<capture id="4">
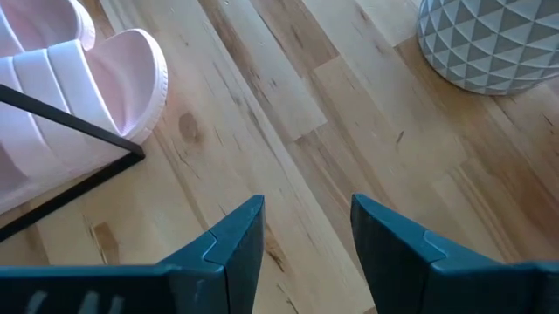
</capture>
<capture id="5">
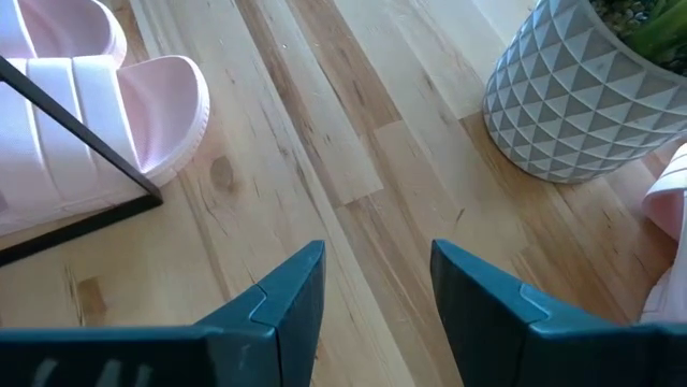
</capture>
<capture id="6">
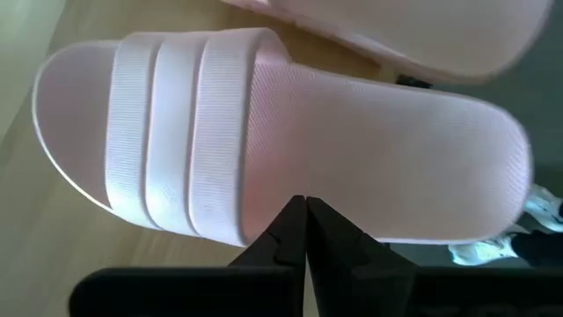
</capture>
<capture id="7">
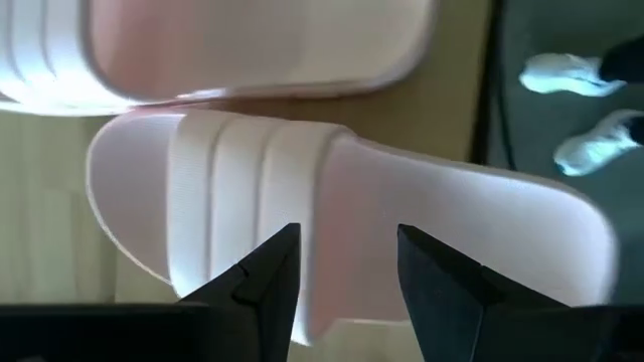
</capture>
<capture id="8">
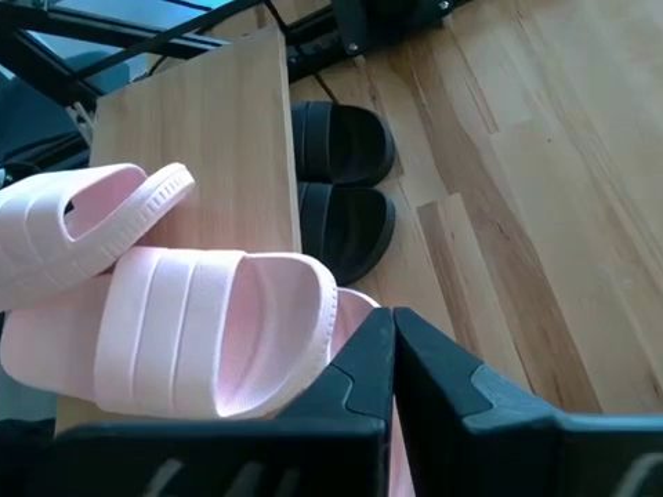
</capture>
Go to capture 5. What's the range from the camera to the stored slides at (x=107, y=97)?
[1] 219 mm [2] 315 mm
1

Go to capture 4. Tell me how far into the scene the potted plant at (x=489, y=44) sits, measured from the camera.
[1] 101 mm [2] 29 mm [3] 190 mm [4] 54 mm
3

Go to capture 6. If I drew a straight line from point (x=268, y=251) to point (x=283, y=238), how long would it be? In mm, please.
8 mm

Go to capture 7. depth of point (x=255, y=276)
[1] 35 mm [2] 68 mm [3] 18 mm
2

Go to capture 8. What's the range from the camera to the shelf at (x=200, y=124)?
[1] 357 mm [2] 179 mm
1

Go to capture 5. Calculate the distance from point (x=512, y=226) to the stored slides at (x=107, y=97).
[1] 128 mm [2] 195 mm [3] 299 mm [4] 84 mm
3

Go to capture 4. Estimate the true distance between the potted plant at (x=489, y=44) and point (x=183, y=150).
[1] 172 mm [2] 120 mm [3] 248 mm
3

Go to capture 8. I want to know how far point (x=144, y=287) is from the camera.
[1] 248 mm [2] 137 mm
1

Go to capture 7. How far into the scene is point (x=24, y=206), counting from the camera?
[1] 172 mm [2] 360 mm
2

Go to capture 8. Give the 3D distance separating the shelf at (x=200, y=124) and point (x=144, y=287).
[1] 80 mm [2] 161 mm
2

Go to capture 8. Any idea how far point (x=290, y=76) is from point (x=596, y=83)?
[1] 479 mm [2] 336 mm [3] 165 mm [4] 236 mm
2

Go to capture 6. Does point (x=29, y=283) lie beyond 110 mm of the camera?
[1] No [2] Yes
2

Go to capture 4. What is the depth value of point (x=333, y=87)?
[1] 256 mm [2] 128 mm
1

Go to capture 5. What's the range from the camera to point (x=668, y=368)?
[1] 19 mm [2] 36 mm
2

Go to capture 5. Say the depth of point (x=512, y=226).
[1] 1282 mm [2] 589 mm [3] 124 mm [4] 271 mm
4

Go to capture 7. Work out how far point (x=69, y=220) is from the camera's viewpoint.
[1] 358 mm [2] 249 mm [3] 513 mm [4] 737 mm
1

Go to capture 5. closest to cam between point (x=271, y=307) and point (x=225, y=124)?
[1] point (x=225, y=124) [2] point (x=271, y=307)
2

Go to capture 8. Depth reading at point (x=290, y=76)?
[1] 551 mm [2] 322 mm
1

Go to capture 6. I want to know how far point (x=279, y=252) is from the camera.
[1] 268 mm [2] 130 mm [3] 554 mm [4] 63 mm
4

